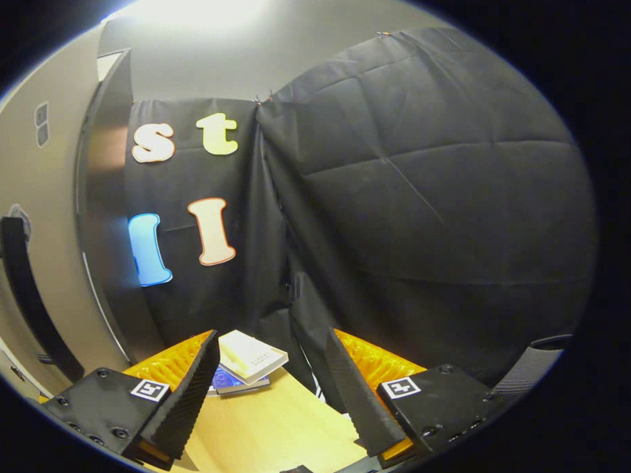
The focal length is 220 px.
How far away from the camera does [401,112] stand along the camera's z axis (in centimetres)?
15.4

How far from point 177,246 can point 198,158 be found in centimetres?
13.5

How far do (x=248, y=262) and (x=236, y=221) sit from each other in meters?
0.066

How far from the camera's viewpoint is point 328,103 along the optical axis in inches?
8.14

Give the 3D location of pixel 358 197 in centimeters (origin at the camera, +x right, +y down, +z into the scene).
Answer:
(4.3, -4.3, 20.6)

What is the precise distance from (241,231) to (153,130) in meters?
0.205

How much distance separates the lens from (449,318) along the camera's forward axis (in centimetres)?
16.4

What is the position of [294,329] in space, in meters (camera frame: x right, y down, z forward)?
(-0.027, 0.158, 0.297)

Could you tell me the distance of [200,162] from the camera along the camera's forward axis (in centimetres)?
24.0

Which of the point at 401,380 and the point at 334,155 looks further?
the point at 334,155

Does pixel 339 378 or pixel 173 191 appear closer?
pixel 339 378

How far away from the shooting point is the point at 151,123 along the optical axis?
190mm

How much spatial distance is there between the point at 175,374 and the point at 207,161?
0.275 m

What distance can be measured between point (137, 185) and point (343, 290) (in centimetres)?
28.3

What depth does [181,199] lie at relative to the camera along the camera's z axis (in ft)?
0.730

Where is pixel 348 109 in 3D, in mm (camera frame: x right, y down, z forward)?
(42, -149, 191)

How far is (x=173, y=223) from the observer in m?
0.215

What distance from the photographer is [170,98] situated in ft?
0.682

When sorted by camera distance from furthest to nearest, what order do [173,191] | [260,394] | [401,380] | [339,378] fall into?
[173,191]
[260,394]
[339,378]
[401,380]

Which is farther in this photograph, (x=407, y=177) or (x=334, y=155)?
(x=334, y=155)

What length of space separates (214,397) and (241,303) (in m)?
0.155

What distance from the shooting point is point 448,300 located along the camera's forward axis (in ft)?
0.534

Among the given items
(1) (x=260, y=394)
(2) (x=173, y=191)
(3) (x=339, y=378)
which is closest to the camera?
(3) (x=339, y=378)
